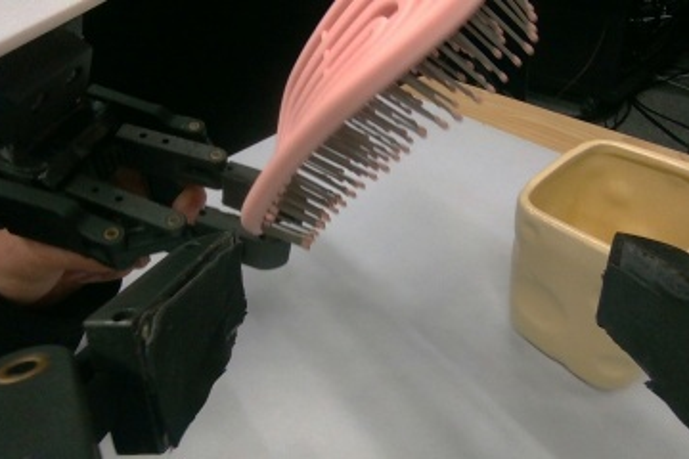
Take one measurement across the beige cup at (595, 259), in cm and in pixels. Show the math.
Actual size ≈ 12.7 cm
Edges: (539, 346), (663, 156)
Apparent size = √((663 − 539)² + (346 − 156)²) = 227 px
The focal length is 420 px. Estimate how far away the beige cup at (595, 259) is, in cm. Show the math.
Distance from the camera = focal length × actual size ÷ apparent size = 420 × 12.7 ÷ 227 = 23.5 cm
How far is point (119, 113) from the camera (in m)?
0.19
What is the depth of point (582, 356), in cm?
22.5
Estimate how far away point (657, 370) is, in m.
0.08
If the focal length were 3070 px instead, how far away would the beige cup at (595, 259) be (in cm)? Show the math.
Distance from the camera = focal length × actual size ÷ apparent size = 3070 × 12.7 ÷ 227 = 171.8 cm
